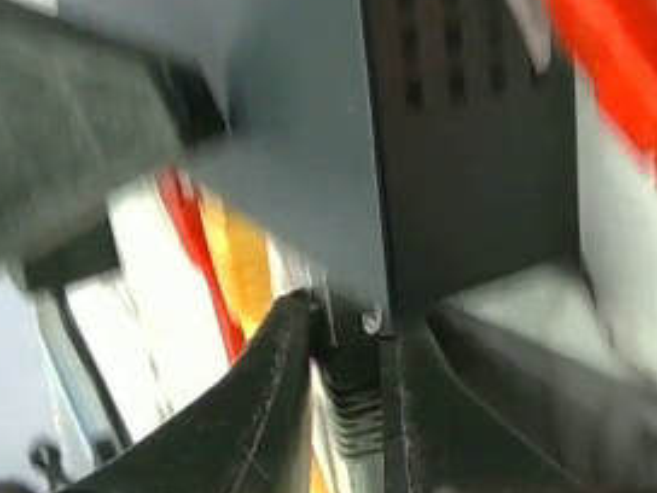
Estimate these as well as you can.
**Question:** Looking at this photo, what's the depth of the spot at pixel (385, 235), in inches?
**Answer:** 3.8 in.

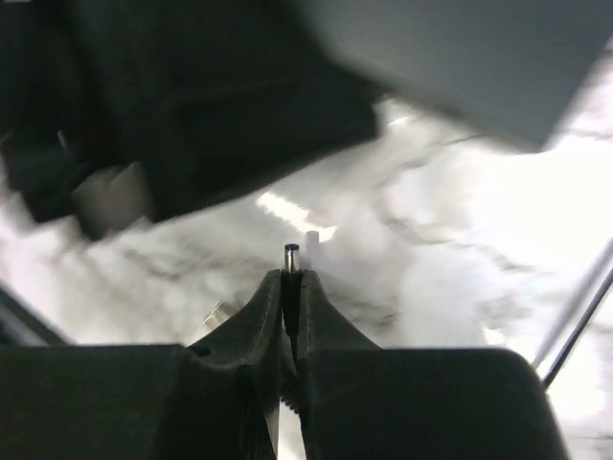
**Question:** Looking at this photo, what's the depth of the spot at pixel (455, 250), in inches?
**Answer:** 5.3 in.

